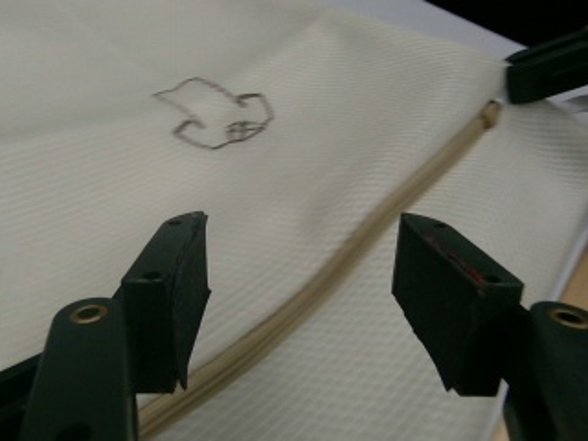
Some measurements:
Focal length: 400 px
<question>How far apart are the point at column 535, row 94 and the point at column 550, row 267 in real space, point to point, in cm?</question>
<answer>About 10.4 cm apart.</answer>
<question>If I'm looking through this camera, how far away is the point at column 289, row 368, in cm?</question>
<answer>14.9 cm from the camera.</answer>
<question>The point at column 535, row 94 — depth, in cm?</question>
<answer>The camera is 24.7 cm from the point at column 535, row 94.</answer>
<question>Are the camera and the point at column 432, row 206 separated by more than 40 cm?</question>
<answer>No.</answer>
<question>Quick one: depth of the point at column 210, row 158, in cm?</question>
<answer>Its depth is about 20.8 cm.</answer>
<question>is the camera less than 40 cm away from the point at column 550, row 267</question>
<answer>Yes.</answer>
